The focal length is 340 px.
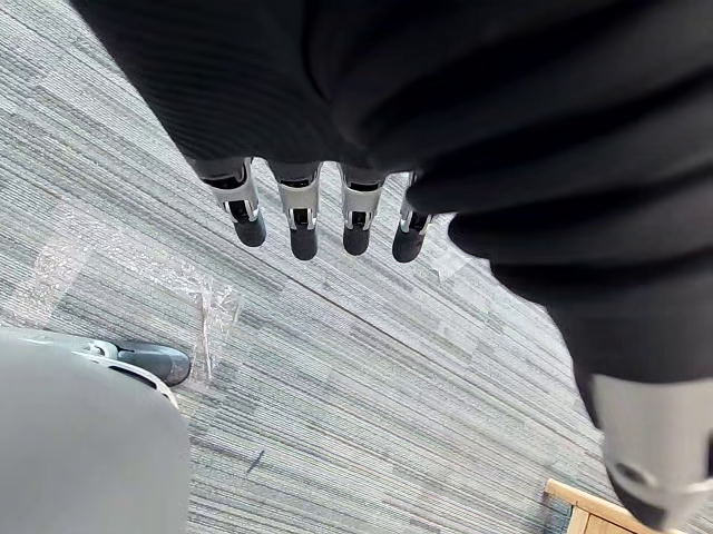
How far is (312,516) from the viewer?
0.61 m

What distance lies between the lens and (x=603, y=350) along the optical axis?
67 millimetres

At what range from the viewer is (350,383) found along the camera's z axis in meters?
0.64

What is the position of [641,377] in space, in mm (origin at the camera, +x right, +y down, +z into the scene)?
(56, 20, 68)

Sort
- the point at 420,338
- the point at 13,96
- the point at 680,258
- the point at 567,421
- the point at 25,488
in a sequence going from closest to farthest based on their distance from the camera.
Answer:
1. the point at 680,258
2. the point at 25,488
3. the point at 13,96
4. the point at 420,338
5. the point at 567,421

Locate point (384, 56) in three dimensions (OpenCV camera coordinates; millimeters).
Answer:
(3, -31, 47)

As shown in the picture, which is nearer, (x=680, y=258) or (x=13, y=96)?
(x=680, y=258)

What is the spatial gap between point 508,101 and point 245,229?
0.457 feet

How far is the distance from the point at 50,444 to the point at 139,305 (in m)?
0.41

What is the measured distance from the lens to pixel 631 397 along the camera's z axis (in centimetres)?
7.2

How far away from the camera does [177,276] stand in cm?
53.2

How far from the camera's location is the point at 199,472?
1.769 ft

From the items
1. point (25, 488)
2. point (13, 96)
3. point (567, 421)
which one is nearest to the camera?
point (25, 488)

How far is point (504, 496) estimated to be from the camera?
78.9 centimetres

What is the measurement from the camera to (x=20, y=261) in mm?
459

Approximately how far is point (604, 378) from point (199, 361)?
0.57 meters

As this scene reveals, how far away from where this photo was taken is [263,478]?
22.72 inches

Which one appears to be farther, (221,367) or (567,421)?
(567,421)

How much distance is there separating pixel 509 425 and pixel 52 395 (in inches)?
33.55

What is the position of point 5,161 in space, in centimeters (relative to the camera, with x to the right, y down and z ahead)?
(-49.1, -16.1, 45.2)

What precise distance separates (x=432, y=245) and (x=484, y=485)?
0.56 meters

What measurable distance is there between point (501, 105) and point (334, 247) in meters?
0.59

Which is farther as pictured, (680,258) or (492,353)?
(492,353)
